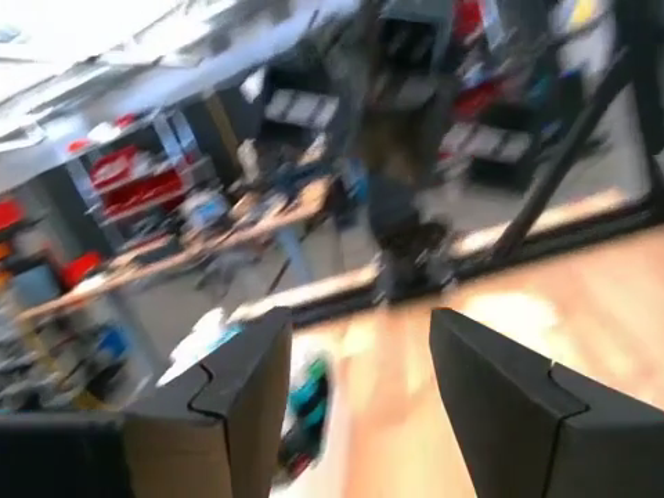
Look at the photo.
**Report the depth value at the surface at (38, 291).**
around 2.36 m

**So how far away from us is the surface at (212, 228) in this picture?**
around 2.30 m

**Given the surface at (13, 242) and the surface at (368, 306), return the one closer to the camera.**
the surface at (368, 306)

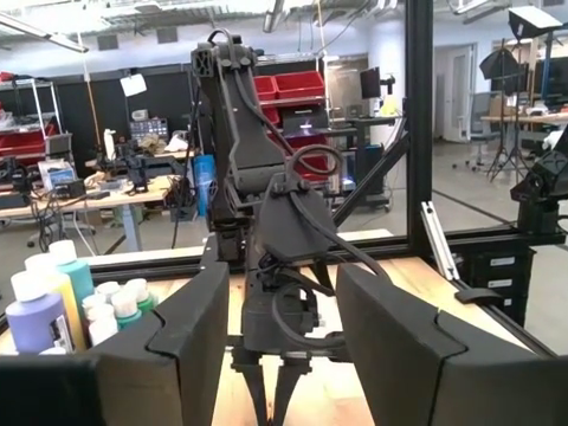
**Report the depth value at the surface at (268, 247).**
around 0.31 m

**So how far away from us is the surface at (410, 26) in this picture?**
around 0.67 m

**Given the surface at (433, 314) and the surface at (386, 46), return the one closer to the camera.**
the surface at (433, 314)

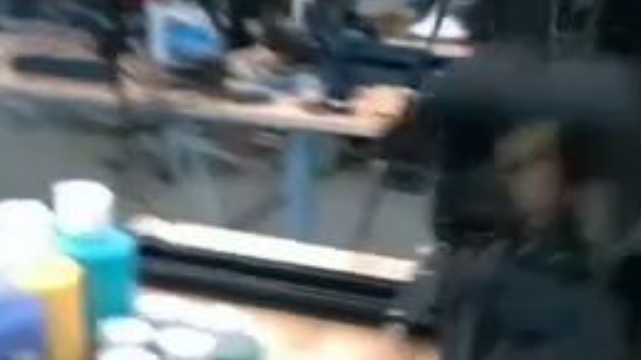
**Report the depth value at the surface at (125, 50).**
around 2.42 m

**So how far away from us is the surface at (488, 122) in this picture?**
around 0.21 m

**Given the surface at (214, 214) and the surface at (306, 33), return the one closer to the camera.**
the surface at (306, 33)

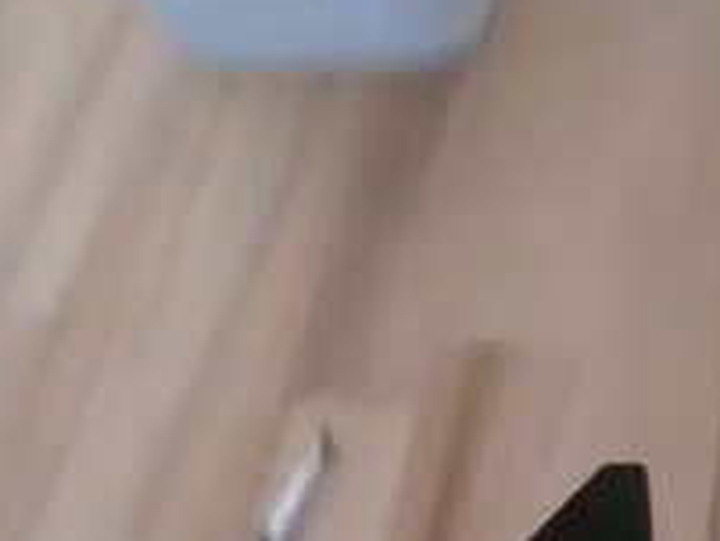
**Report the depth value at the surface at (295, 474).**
around 0.36 m

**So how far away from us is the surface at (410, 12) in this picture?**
around 0.40 m

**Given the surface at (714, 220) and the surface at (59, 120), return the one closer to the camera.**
the surface at (714, 220)

